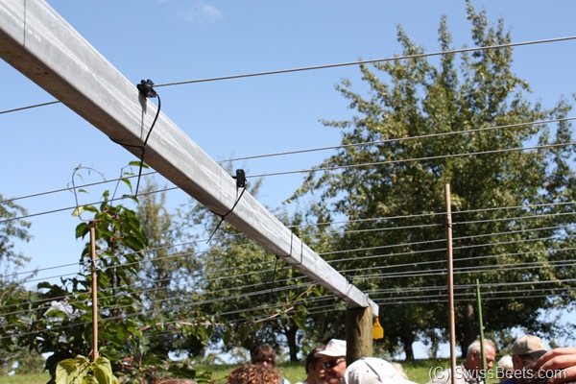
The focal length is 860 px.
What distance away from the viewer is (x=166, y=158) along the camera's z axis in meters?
3.51

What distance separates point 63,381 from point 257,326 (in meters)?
3.83

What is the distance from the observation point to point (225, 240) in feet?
104

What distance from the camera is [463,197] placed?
2208 centimetres

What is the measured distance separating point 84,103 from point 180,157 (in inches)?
28.2

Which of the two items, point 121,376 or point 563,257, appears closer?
point 121,376

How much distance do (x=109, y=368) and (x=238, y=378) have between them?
20.7 inches

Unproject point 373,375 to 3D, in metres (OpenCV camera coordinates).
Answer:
(0.37, 0.79, 3.69)

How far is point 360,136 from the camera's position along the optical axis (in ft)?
76.4

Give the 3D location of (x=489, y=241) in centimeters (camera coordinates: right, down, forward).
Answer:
(487, 120, 2080)

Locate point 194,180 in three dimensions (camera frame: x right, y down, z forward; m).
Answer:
(-0.41, -0.05, 3.77)

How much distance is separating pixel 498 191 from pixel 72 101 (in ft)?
63.4

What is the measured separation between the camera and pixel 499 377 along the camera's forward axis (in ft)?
16.9

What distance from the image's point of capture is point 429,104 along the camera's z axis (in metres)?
22.3

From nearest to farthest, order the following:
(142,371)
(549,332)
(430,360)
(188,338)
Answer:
1. (142,371)
2. (188,338)
3. (430,360)
4. (549,332)

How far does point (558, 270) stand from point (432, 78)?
6.29m

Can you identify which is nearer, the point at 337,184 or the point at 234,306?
the point at 337,184

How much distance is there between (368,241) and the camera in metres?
22.4

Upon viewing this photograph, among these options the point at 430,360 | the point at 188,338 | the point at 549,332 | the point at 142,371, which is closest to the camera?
the point at 142,371

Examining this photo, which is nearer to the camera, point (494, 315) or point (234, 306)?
point (494, 315)

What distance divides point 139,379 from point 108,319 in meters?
0.52

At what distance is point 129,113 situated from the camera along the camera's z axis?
321 cm

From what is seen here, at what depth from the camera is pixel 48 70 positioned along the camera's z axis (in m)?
2.77
